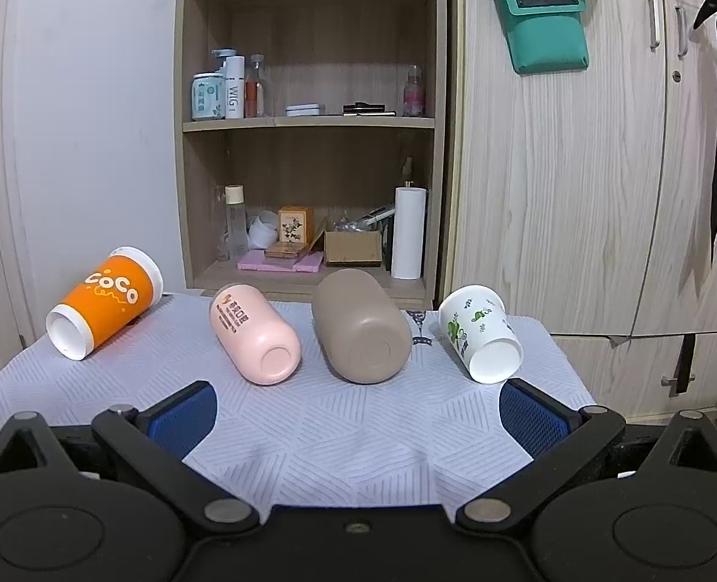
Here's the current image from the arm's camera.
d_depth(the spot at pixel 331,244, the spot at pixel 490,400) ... 55.6 cm
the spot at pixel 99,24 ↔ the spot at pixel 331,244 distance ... 100.9 cm
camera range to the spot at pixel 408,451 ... 30.7 cm
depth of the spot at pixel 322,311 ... 41.1 cm
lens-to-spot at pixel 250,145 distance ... 101.6 cm
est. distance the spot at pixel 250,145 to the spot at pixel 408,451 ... 90.6 cm
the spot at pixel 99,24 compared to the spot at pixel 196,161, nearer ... the spot at pixel 196,161
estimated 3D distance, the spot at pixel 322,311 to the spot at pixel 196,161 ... 58.8 cm
